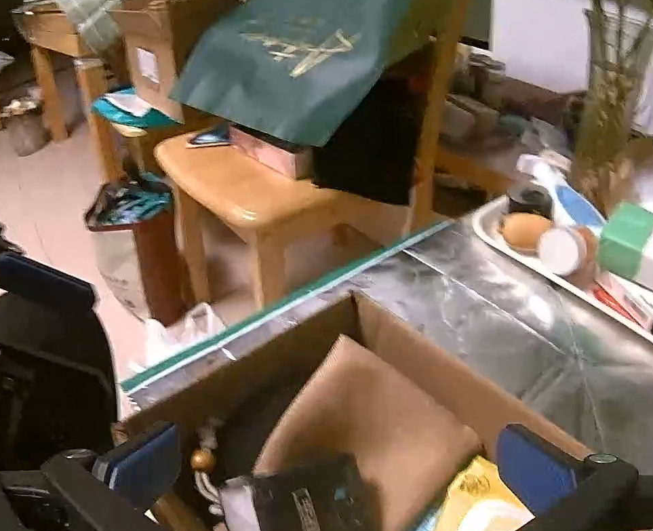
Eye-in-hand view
the point at column 392, row 181-the point at column 221, row 374 closer to camera = The point at column 221, row 374
the point at column 27, row 230-the point at column 512, row 294 closer to camera = The point at column 512, row 294
the point at column 15, row 128-the point at column 351, row 506 closer to camera = The point at column 351, row 506
real distance the point at column 27, row 230 to the point at column 221, row 374 = 168.7 centimeters
camera-to-point at column 568, row 381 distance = 44.6 centimeters
dist the point at column 392, row 181 to the point at column 351, row 506 = 68.9 centimeters
